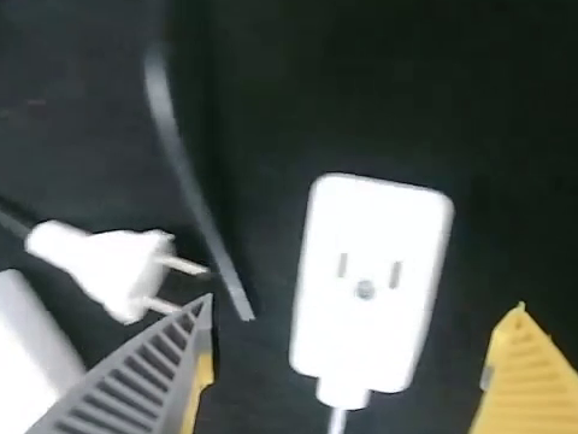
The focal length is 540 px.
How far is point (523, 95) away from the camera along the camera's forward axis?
136mm

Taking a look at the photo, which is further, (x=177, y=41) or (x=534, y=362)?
(x=177, y=41)

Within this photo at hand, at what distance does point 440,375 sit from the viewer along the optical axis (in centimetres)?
14.9

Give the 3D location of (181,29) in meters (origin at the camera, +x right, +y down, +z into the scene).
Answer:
(-0.029, -0.050, 0.146)

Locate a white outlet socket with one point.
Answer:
[370,280]

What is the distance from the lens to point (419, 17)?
0.137m

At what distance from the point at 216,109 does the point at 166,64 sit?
0.060 ft

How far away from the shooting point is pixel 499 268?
143mm

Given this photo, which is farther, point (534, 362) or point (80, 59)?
point (80, 59)

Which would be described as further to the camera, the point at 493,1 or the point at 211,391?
the point at 211,391

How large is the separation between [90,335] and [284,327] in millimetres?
60

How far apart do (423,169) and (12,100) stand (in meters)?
0.118

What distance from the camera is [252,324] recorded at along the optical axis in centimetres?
15.3

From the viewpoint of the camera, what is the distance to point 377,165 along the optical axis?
14.4cm

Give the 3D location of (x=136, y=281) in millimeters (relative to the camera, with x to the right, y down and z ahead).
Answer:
(-41, 17, 142)

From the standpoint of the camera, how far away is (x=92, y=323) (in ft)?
0.526

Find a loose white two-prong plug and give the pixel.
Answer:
[104, 269]

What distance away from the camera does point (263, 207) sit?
0.490 ft
